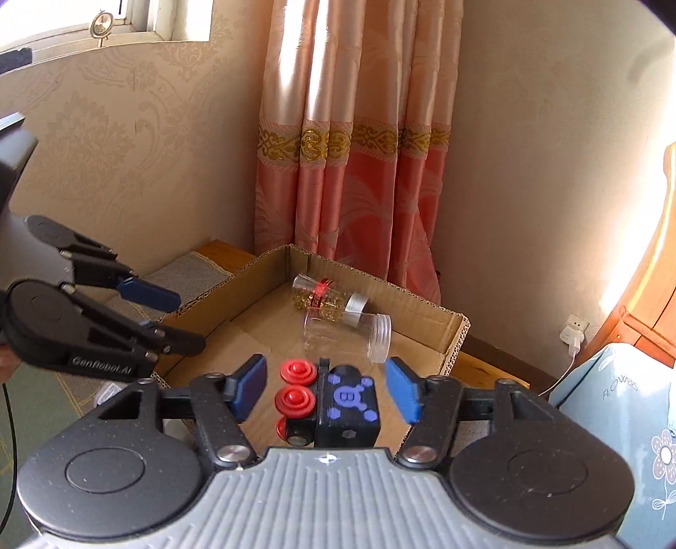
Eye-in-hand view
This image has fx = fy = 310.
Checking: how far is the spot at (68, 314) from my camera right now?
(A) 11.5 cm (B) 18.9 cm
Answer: (A)
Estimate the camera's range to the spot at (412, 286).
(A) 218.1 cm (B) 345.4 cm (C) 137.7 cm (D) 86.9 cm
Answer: (D)
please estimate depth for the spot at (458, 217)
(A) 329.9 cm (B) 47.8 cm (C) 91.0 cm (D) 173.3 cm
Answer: (C)
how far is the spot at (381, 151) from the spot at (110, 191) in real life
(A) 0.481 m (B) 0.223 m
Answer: (A)
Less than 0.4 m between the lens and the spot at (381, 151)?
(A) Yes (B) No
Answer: (B)
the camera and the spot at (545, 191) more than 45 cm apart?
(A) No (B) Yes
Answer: (B)
